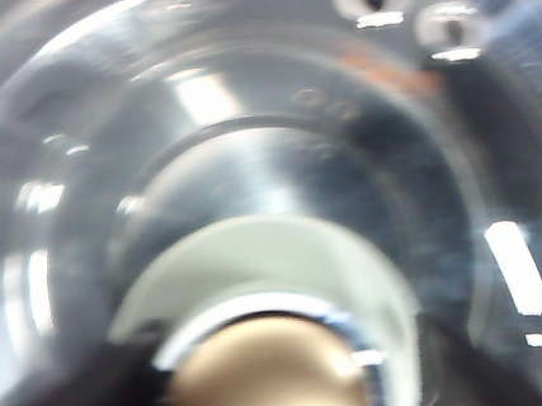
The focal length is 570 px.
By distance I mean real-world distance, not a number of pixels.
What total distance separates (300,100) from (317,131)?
0.67 inches

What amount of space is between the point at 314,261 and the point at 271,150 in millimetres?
142

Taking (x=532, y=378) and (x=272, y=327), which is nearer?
(x=272, y=327)

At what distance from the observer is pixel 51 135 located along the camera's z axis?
20.2 cm

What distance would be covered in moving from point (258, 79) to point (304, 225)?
114 mm

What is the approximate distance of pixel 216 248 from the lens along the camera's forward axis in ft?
0.423

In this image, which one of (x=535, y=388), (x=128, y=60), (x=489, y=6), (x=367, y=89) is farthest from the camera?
(x=367, y=89)

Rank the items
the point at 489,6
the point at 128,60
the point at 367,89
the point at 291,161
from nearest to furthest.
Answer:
the point at 489,6 → the point at 128,60 → the point at 367,89 → the point at 291,161

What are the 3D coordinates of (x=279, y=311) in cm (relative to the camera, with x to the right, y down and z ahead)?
(0.2, 2.0, 10.5)

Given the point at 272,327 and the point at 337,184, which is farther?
the point at 337,184

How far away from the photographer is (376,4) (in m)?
0.168

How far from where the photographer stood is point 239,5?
17.8 cm

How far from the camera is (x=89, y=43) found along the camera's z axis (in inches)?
6.92

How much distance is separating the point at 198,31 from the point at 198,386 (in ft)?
0.420

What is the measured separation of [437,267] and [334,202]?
5.4cm

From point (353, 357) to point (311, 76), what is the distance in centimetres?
15.2

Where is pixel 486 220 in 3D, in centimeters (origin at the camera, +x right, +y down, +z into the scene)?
(8.9, 0.7, 23.5)

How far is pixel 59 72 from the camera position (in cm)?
18.0

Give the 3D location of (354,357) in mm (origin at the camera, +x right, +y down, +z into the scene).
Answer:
(15, 28, 105)

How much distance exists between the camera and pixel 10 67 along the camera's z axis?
0.544 ft

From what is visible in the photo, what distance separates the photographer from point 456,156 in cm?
23.6

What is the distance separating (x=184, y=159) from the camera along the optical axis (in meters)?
0.258

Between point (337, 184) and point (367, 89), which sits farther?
point (337, 184)
